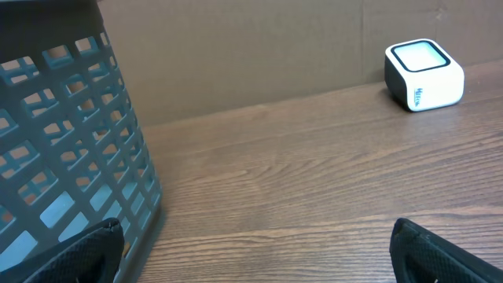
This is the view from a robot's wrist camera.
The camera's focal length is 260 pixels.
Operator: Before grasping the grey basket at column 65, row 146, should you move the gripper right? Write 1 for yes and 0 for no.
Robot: 0
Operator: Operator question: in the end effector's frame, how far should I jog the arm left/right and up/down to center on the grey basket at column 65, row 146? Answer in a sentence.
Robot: Move the gripper 5.9 inches to the left and 0.8 inches down.
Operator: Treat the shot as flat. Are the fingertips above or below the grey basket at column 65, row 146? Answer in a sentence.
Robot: The fingertips appear below the grey basket at column 65, row 146 in the shot.
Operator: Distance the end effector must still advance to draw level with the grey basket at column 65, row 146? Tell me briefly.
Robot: Estimated 4.3 inches.
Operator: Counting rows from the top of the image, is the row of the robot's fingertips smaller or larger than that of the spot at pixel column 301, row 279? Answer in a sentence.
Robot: The row number is smaller for the robot's fingertips.
